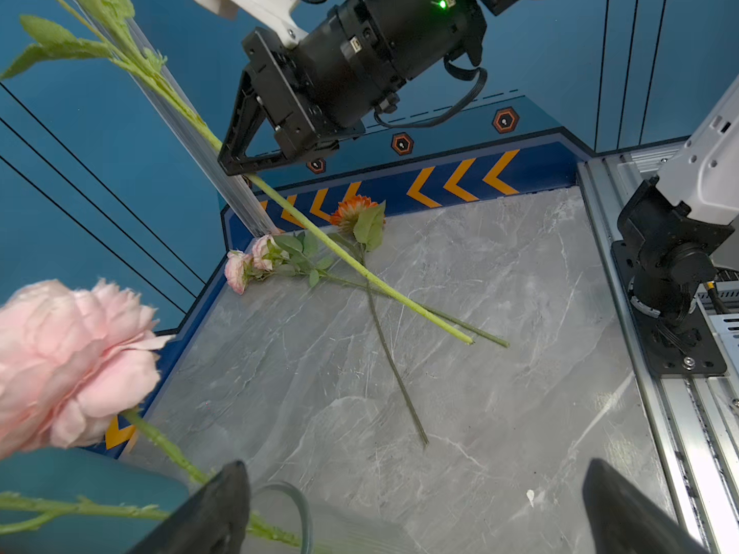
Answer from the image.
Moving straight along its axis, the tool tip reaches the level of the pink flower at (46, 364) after 4.5 cm.
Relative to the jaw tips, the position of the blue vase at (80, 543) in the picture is lower.
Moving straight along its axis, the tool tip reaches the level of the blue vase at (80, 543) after 13.5 cm.
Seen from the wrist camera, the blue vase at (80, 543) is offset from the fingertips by 32.5 cm left.
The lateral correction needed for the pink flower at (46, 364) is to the left.
